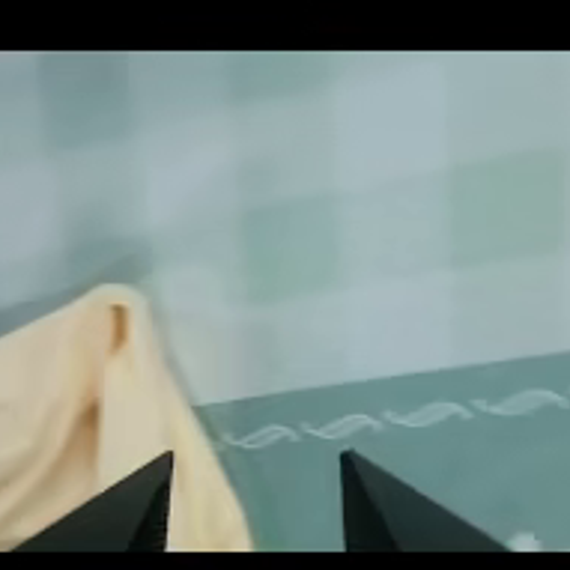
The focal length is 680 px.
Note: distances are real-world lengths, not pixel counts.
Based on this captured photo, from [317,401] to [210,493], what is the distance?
6.5 cm

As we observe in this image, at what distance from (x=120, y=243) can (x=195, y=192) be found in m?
0.042

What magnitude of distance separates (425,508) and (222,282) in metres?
0.167

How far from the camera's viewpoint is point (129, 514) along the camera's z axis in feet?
0.469

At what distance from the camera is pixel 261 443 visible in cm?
30.7

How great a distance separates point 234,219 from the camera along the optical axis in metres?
0.293

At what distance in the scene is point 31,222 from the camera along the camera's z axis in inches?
12.27

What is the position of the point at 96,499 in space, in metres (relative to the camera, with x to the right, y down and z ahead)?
(-0.043, 0.049, 0.150)

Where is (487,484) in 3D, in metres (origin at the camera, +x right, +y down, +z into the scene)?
(0.086, 0.085, 0.290)

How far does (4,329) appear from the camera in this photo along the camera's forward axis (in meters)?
0.324

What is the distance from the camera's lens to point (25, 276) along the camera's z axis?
317 millimetres

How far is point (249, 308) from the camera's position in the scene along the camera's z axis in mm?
299

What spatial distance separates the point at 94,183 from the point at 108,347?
0.073m

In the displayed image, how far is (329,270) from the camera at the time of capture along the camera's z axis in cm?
29.0

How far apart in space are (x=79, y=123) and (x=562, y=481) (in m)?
0.255

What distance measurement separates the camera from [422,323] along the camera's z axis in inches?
11.28

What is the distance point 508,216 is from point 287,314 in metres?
0.097

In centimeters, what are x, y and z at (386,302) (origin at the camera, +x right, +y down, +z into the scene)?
(4.2, 0.8, 28.8)
